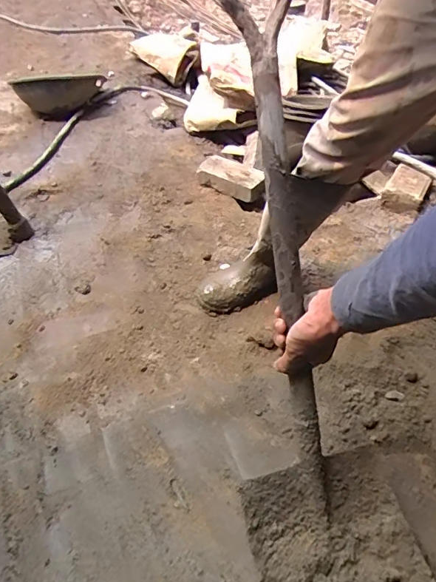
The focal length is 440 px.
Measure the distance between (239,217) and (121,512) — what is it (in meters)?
0.86

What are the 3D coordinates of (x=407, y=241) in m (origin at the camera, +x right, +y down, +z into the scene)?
(0.179, -0.047, 0.420)

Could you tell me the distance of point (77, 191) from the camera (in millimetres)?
1467

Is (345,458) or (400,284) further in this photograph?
(345,458)

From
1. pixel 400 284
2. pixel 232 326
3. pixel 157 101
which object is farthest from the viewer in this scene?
pixel 157 101

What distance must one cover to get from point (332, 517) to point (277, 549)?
97mm

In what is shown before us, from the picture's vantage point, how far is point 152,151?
164.5 centimetres

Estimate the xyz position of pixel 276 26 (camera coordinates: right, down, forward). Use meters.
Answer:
(0.073, -0.336, 0.546)

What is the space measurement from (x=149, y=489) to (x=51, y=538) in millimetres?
169

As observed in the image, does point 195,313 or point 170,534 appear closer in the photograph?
point 170,534

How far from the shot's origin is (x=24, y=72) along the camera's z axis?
233.3 centimetres

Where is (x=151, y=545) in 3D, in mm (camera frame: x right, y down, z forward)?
(-104, 398, 703)

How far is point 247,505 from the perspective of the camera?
649 mm

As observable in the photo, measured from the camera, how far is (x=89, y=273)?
3.794ft

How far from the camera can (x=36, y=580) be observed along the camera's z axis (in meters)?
0.68

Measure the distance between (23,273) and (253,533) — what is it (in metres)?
0.89

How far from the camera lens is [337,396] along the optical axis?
2.904ft

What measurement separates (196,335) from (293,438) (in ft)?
1.00

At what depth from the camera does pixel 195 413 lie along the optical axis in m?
0.87

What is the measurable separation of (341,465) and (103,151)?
1.44 metres

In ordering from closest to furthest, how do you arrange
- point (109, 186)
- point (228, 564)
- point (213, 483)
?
1. point (228, 564)
2. point (213, 483)
3. point (109, 186)

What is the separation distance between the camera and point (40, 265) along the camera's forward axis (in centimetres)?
120.0
